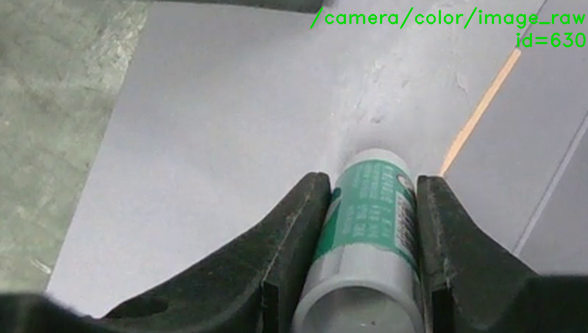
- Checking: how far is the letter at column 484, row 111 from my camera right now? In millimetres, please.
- Roughly 156 millimeters from the viewpoint.
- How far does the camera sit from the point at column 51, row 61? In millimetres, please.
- I'd estimate 175 millimeters.
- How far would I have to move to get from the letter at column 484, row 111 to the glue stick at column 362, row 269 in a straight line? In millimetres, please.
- Straight line: 76 millimeters.
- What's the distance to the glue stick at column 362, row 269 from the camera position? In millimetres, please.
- Roughly 96 millimeters.
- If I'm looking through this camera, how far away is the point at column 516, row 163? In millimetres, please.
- Its depth is about 159 millimeters.
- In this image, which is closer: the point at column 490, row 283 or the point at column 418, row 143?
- That's the point at column 490, row 283.
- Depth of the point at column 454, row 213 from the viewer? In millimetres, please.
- Around 114 millimeters.
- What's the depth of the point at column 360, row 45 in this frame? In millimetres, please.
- Around 157 millimeters.
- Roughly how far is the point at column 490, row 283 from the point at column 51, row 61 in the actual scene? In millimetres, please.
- My estimate is 134 millimeters.
